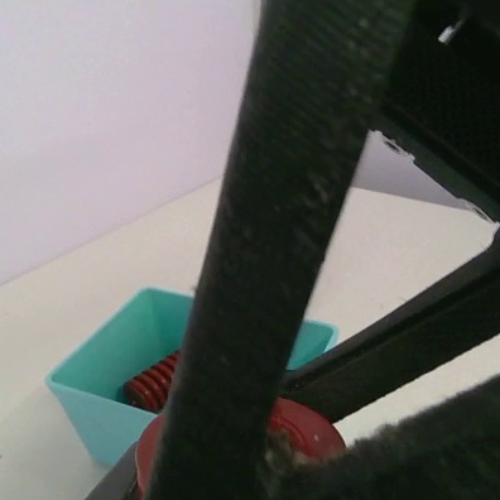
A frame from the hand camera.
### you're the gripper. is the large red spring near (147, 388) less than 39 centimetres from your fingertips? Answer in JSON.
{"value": true}

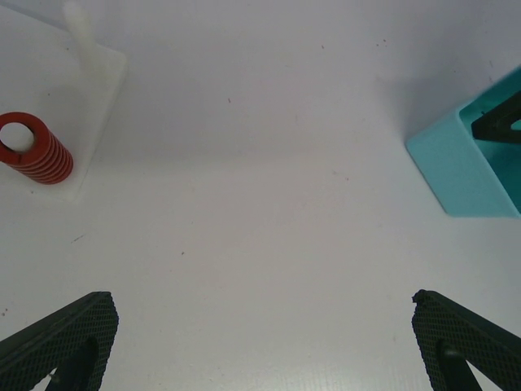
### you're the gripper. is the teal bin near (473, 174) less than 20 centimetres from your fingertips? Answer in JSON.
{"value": false}

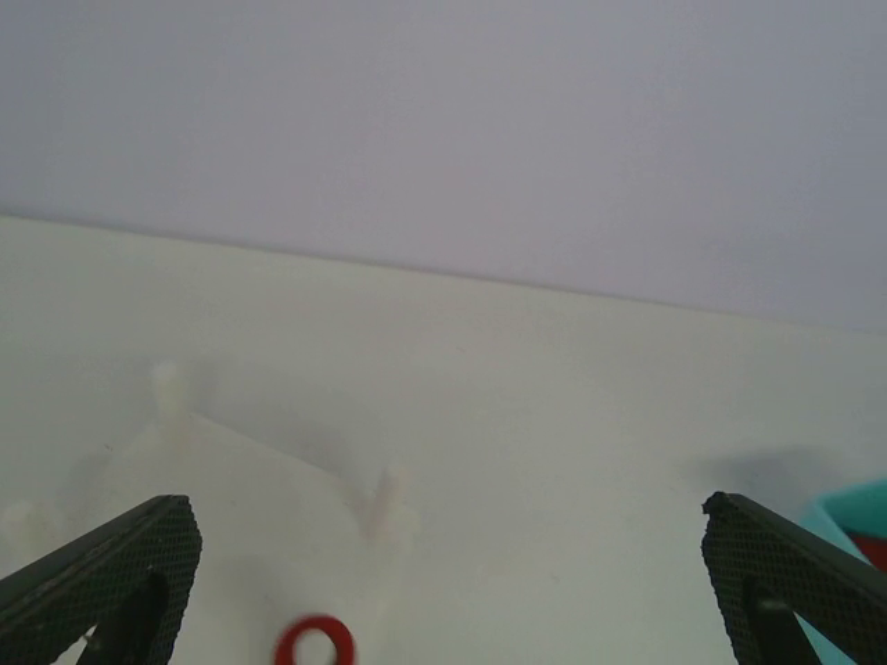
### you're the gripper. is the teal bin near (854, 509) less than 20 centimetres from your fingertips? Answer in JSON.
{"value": false}

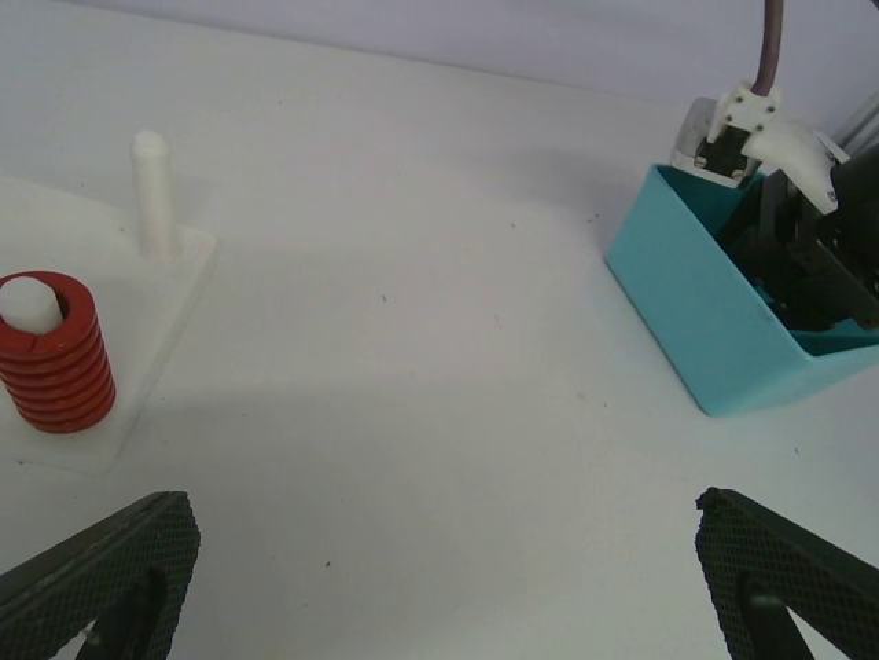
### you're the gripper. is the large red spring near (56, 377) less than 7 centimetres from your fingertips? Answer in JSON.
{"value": false}

